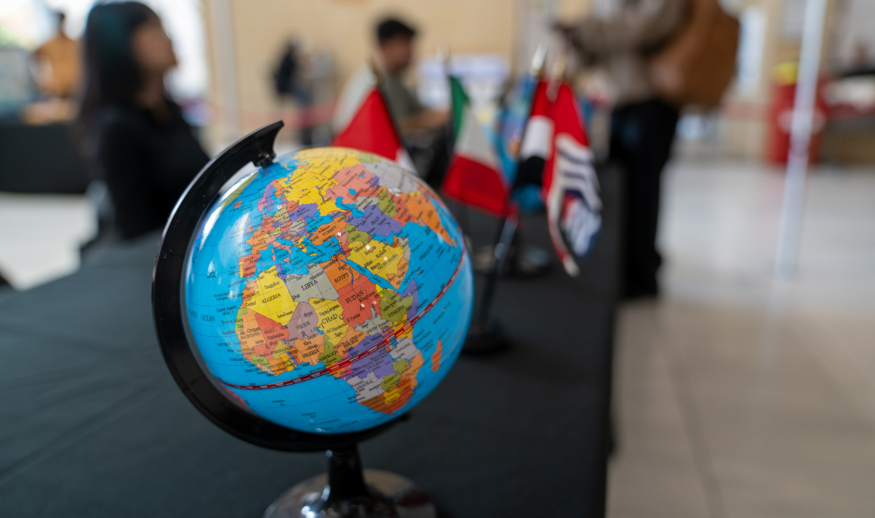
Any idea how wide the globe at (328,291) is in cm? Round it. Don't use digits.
nineteen centimetres
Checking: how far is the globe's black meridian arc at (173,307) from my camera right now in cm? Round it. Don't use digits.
forty-seven centimetres
